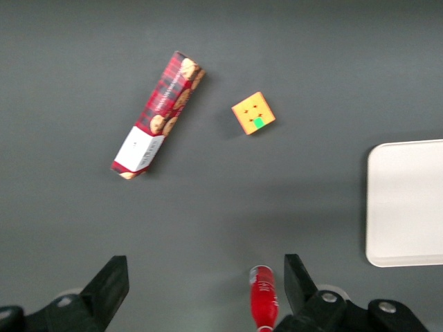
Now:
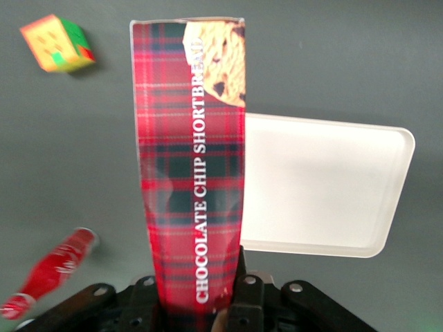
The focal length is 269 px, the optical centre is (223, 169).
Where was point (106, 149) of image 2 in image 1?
[279, 192]
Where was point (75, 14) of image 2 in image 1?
[255, 85]
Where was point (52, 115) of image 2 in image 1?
[234, 169]
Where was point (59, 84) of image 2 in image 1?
[241, 142]
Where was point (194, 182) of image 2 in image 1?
out of view
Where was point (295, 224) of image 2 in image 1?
out of view
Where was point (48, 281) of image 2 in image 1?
[277, 314]
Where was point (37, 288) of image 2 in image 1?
[272, 321]
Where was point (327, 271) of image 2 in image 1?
out of view
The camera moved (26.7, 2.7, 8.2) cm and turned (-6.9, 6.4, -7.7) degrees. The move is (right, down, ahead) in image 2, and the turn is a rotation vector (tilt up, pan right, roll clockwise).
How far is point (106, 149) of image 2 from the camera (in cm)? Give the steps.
In image 1: (279, 192)
Lens distortion: small
Without the rotation = (279, 192) rotated by (6.9, -6.4, 7.7) degrees = (247, 165)
Disparity in x = 247 - 106 = 141 px
Pixels from centre = 247 - 223 = 24 px
Depth = (focal length · move right - pixels from centre · move ahead) / disparity = (269 · 26.7 - 24 · 8.2) / 141 = (7182.3 - 196.8) / 141 = 6985.5 / 141 = 49.5 cm
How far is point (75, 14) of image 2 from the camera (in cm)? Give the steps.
In image 1: (255, 85)
Lens distortion: small
Without the rotation = (255, 85) rotated by (6.9, -6.4, 7.7) degrees = (239, 52)
Disparity in x = 239 - 75 = 164 px
Pixels from centre = 239 - 223 = 16 px
Depth = (focal length · move right - pixels from centre · move ahead) / disparity = (269 · 26.7 - 16 · 8.2) / 164 = (7182.3 - 131.2) / 164 = 7051.1 / 164 = 43.0 cm
